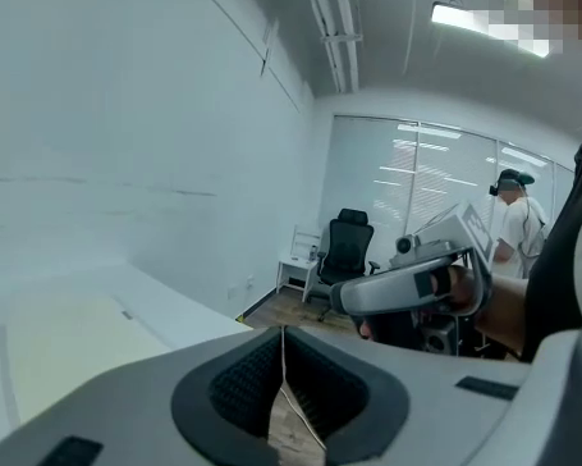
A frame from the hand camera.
How far does the camera sit from the spot at pixel <415, 164>, in m? No need to be exact.
2.0 meters
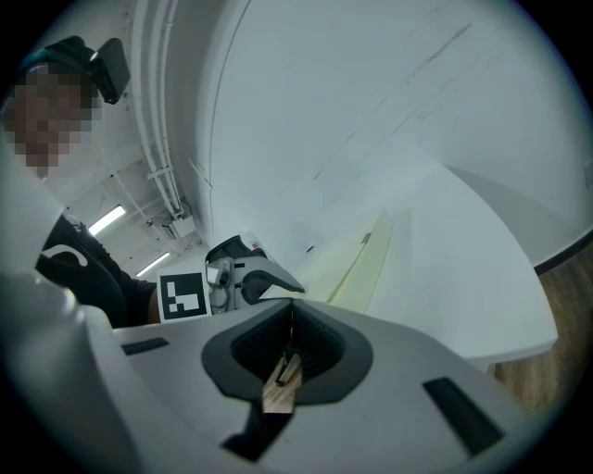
How far does the camera sit from the spot at pixel <271, 151>, in m? No need to be exact.
0.8 meters
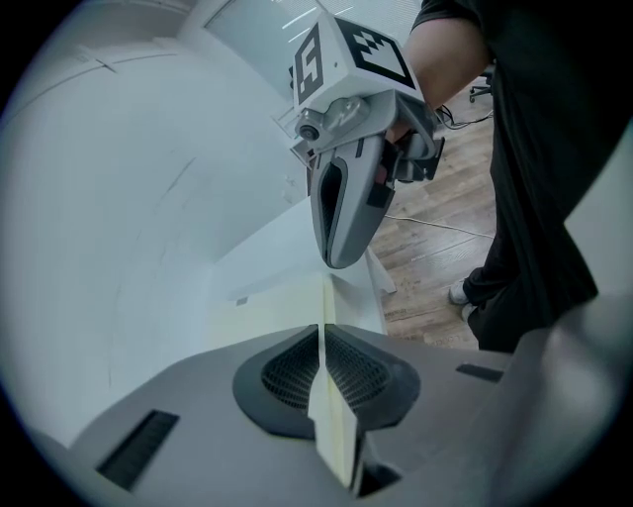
How far does the camera sit from the spot at pixel <183, 192>, in m? No need to be exact.
0.5 meters
